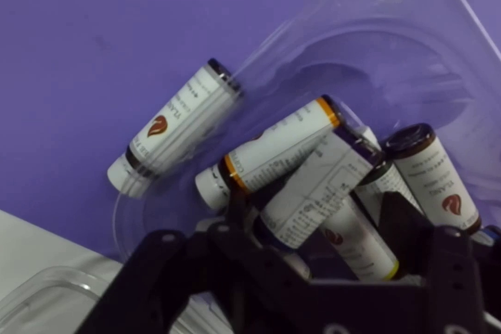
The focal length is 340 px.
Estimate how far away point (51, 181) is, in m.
0.19
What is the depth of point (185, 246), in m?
0.11
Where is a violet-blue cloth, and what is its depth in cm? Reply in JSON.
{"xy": [73, 66], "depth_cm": 17.2}
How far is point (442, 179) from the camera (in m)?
0.17
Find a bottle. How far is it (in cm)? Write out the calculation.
Location: (413, 146)
Endpoints: (414, 195), (455, 169)
Size in pixels = √((455 − 414)² + (195 − 169)²) = 49 px
Actual size ≈ 2.3 cm
Depth = focal length × actual size ÷ size in pixels = 340 × 2.3 ÷ 49 = 16.0 cm
